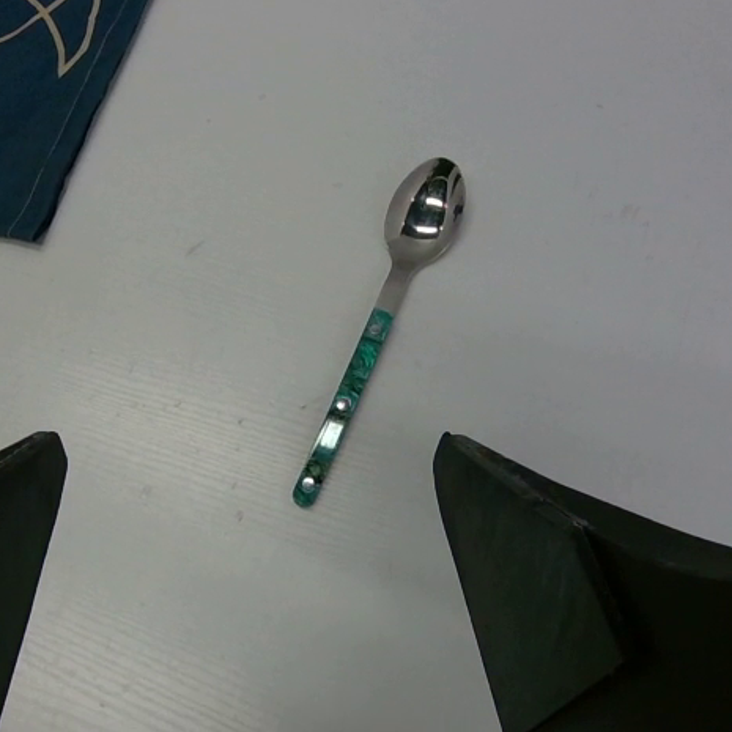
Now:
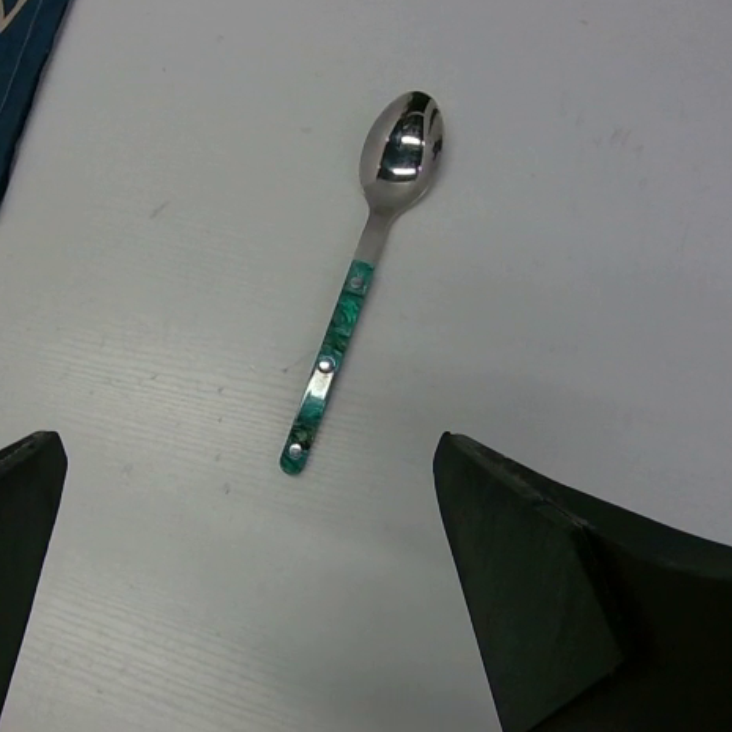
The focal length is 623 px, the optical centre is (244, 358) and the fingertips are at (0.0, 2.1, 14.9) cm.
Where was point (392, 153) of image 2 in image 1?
[416, 212]
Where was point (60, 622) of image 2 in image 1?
[69, 633]
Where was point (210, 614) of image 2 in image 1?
[215, 637]
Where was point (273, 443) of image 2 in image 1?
[287, 475]
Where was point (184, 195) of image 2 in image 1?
[219, 237]
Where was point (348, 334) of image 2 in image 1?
[365, 377]
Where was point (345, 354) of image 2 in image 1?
[361, 396]
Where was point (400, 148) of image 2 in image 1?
[424, 208]
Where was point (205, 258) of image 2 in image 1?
[234, 297]
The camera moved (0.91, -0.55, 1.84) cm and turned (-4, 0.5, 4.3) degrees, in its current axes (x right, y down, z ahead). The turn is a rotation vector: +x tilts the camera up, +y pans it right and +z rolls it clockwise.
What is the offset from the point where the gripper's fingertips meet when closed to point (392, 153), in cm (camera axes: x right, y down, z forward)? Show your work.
Same point in image 1: (416, 212)
Lens distortion: small
With the camera's turn undone = (416, 212) rotated by (4, -0.5, -4.3) degrees = (400, 153)
Shift in x = 400 - 392 = 8 px, too small to triangulate
Depth ~ 32.5 cm
Right of the camera = (x - centre x) * depth / focal length = (392 - 244) * 32.5 / 623 = 7.7 cm
Down from the camera = (y - centre y) * depth / focal length = (153 - 358) * 32.5 / 623 = -10.7 cm
Offset = (right, down, depth) - fingertips = (7.7, -10.7, 32.5) - (0.0, 2.1, 14.9) = (7.7, -12.8, 17.6) cm
If I closed now, would that point be between the fingertips? no
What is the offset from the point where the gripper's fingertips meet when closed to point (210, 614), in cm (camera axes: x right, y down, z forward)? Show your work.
Same point in image 1: (215, 637)
Lens distortion: small
With the camera's turn undone = (215, 637) rotated by (4, -0.5, -4.3) degrees = (229, 588)
Shift in y = 588 - 614 = -26 px
Pixels from centre = 588 - 358 = 230 px
Depth = (focal length * move down - pixels from centre * move ahead) / shift = (623 * (-0.55) - 230 * 1.84) / (-26) = (-342.65 - 423.2) / (-26) = -765.85 / (-26) = 29.5 cm
Right of the camera = (x - centre x) * depth / focal length = (210 - 244) * 29.5 / 623 = -1.6 cm
Down from the camera = (y - centre y) * depth / focal length = (614 - 358) * 29.5 / 623 = 12.1 cm
Offset = (right, down, depth) - fingertips = (-1.6, 12.1, 29.5) - (0.0, 2.1, 14.9) = (-1.6, 10.0, 14.6) cm
If I closed now, would that point be between the fingertips? no
